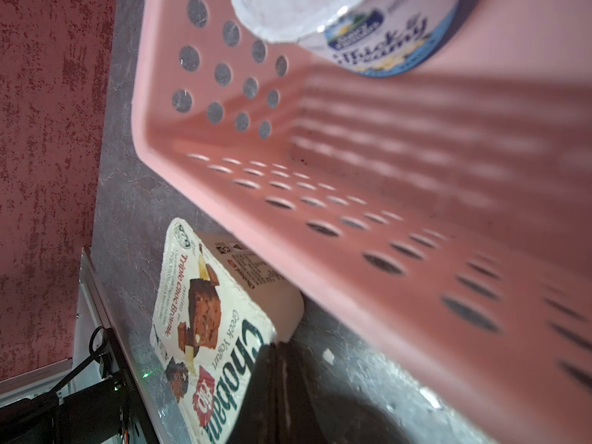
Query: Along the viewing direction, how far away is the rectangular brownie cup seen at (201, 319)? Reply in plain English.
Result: 13.2 centimetres or so.
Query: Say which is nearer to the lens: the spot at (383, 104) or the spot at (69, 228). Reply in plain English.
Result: Closer: the spot at (383, 104)
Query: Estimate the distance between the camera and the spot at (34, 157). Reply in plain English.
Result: The spot at (34, 157) sits about 37.5 centimetres away.
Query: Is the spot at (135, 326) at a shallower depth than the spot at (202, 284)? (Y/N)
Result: N.
